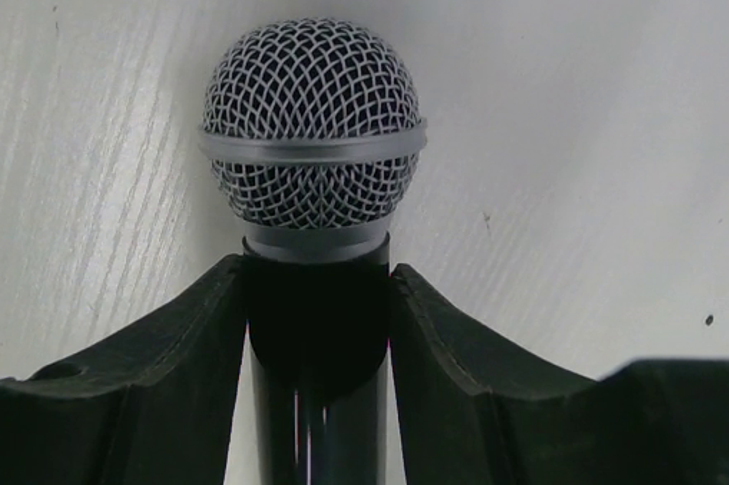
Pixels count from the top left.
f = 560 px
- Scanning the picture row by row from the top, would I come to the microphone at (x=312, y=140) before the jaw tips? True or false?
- true
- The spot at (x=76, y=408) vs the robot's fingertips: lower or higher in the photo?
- lower
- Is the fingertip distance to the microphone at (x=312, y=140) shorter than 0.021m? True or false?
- false
